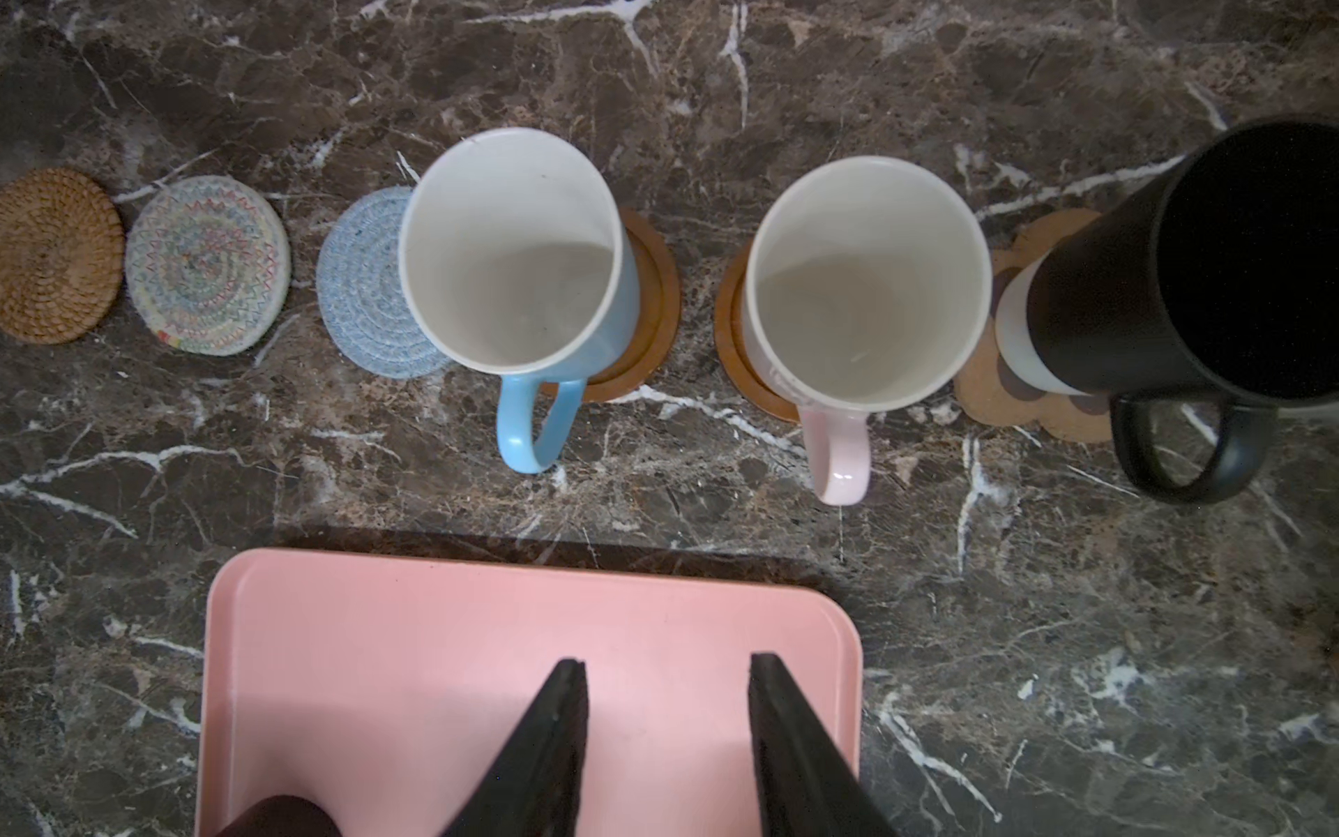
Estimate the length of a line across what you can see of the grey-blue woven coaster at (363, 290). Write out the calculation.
Physical size ≈ 10.5 cm
Edges: (355, 202), (395, 379)
Size in pixels = √((395 - 355)² + (379 - 202)²) = 181 px
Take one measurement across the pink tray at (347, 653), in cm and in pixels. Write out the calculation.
Physical size ≈ 38.3 cm
Edges: (203, 692), (861, 692)
Size in pixels = 861 - 203 = 658 px
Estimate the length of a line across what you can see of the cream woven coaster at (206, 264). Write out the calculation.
Physical size ≈ 10.5 cm
Edges: (207, 175), (207, 355)
Size in pixels = 355 - 175 = 180 px
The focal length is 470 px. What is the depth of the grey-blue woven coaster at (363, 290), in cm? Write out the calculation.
Depth = focal length · physical size / size in pixels = 470 · 10.5 / 181 = 27.3 cm
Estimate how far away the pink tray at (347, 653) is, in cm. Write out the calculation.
Depth = focal length · physical size / size in pixels = 470 · 38.3 / 658 = 27.4 cm
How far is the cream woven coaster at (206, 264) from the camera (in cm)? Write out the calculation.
Depth = focal length · physical size / size in pixels = 470 · 10.5 / 180 = 27.4 cm
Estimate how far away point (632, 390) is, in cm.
27.2
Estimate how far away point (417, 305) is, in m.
0.170
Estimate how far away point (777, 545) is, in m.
0.269
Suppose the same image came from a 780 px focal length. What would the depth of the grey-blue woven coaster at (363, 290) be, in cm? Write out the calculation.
Depth = focal length · physical size / size in pixels = 780 · 10.5 / 181 = 45.2 cm
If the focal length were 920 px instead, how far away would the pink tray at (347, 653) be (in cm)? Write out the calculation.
Depth = focal length · physical size / size in pixels = 920 · 38.3 / 658 = 53.6 cm
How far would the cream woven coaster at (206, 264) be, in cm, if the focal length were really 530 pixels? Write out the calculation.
Depth = focal length · physical size / size in pixels = 530 · 10.5 / 180 = 30.9 cm
